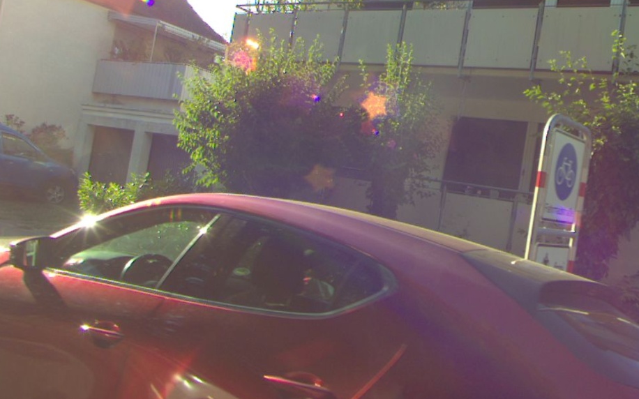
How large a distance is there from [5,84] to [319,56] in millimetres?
18831

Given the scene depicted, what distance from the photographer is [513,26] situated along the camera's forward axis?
966 centimetres

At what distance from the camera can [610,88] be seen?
9142mm

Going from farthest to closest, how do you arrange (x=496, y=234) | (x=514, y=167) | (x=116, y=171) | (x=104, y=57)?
(x=104, y=57), (x=116, y=171), (x=514, y=167), (x=496, y=234)

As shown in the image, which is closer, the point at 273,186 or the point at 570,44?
the point at 570,44

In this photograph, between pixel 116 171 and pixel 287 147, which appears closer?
pixel 287 147

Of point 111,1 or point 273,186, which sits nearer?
point 273,186

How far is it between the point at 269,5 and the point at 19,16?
639 inches

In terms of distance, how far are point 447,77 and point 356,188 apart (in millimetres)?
2300

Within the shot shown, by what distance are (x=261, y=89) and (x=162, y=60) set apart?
2136cm

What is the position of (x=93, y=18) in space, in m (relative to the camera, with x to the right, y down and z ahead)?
(-8.43, -6.69, 27.94)

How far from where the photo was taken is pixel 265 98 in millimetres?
10387

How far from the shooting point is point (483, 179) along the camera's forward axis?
12.2 meters

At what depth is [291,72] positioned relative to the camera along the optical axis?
1035 centimetres

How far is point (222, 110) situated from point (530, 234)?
4965 mm

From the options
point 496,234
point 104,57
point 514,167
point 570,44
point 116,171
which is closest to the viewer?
point 570,44

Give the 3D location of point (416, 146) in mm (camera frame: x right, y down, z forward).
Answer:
(1367, -710, 9548)

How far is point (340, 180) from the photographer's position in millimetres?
11628

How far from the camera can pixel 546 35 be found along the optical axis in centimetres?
930

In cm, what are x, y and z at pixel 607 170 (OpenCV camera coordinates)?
(332, -32, 753)

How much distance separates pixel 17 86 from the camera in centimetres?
2630

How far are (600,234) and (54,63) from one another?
935 inches

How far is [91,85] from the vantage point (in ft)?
92.7
